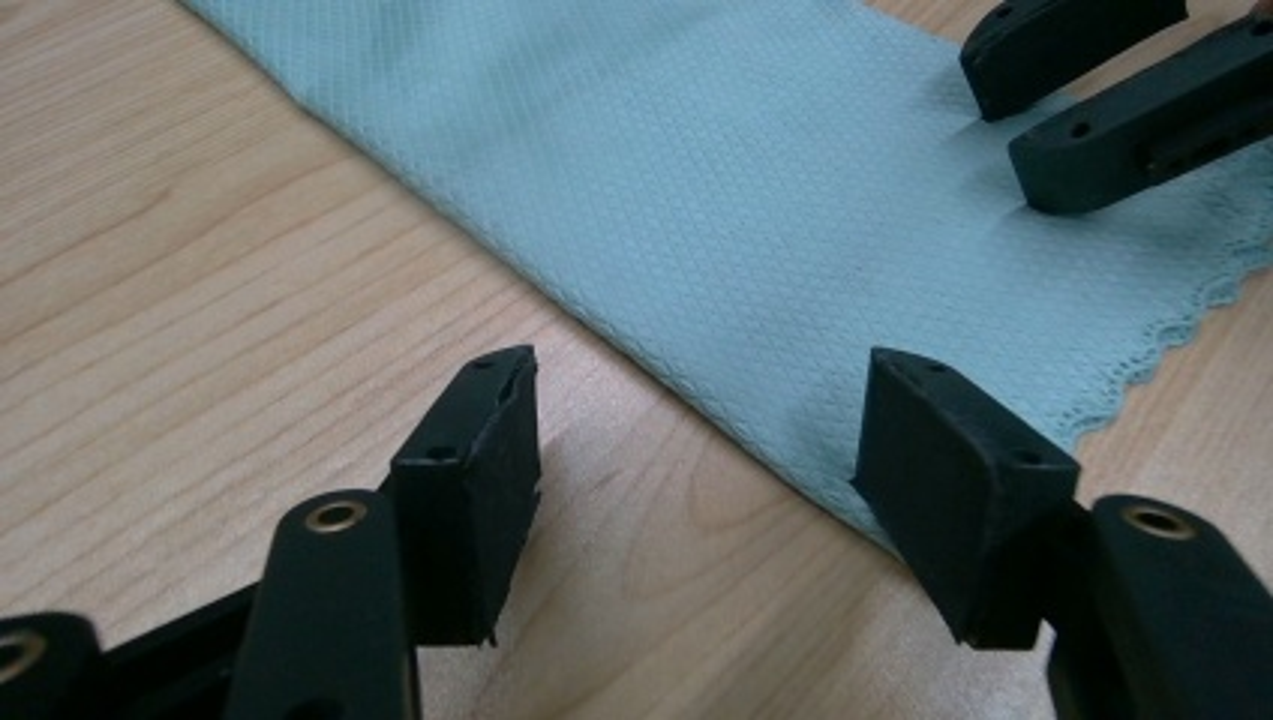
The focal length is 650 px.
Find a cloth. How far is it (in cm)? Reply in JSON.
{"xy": [722, 160], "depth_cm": 14.4}
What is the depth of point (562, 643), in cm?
9.4
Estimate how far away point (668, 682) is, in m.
0.09
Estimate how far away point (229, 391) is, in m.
0.12
